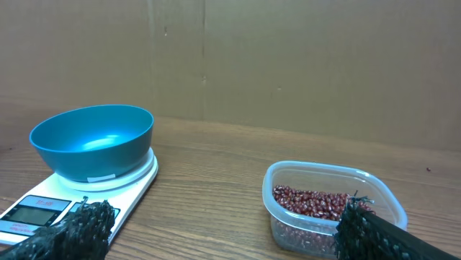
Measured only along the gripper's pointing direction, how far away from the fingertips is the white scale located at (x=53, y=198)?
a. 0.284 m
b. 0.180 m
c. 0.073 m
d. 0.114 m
b
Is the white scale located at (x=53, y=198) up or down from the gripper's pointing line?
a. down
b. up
a
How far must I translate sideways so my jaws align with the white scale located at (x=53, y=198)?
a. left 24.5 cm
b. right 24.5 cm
a
